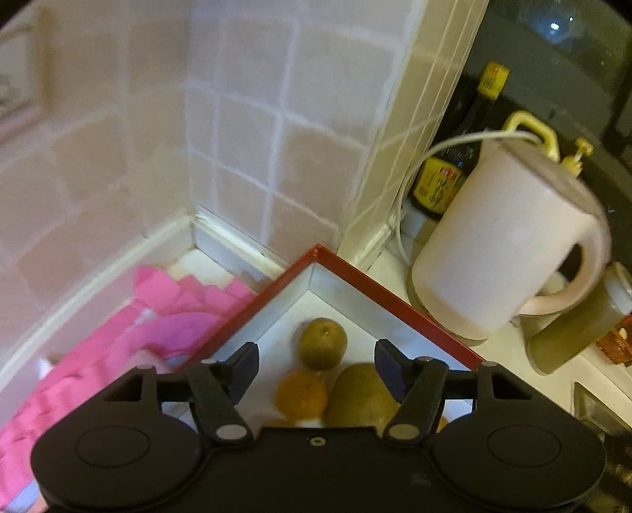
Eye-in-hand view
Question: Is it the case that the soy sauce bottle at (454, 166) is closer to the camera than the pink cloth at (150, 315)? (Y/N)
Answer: N

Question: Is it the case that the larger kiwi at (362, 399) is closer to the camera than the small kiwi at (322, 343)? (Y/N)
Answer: Y

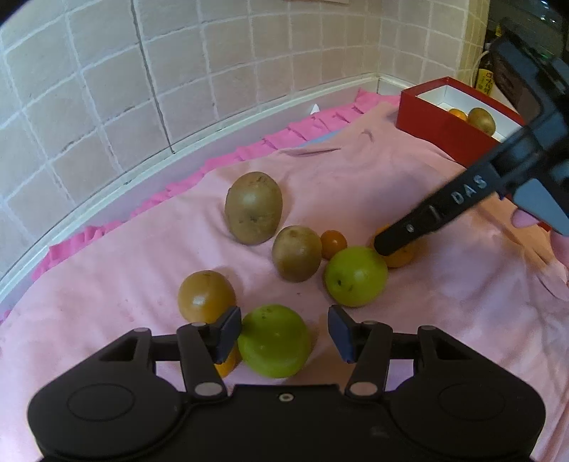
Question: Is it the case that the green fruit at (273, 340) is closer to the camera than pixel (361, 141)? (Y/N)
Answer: Y

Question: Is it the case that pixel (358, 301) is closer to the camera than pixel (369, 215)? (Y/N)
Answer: Y

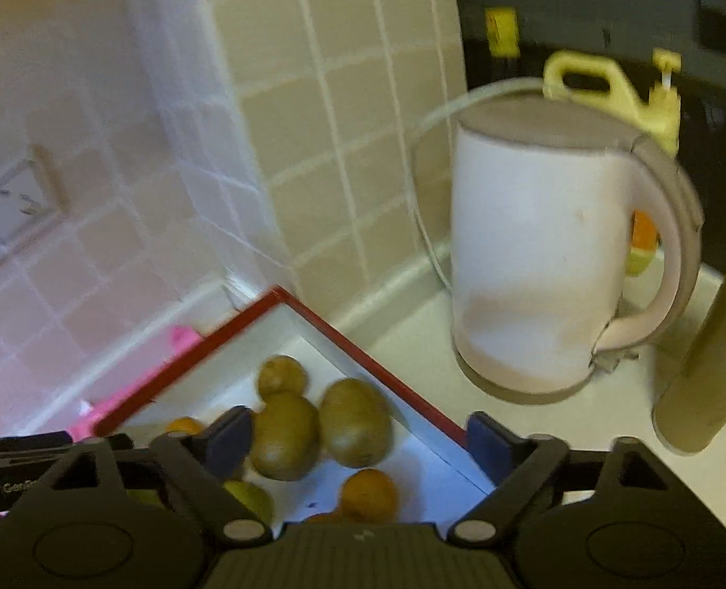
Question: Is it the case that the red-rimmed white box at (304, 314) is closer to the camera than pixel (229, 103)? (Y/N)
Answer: N

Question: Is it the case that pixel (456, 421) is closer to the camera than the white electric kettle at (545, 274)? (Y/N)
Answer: N

